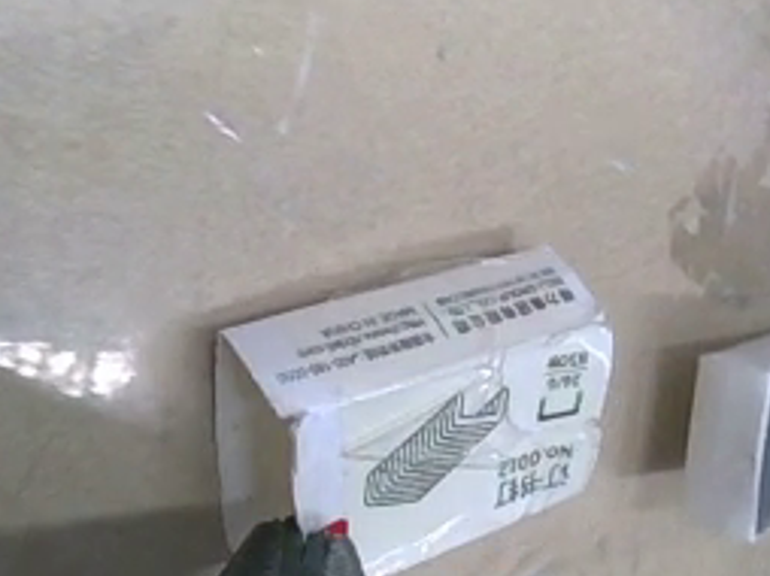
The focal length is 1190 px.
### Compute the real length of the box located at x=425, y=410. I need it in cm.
5.7 cm

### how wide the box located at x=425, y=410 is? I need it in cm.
3.6 cm

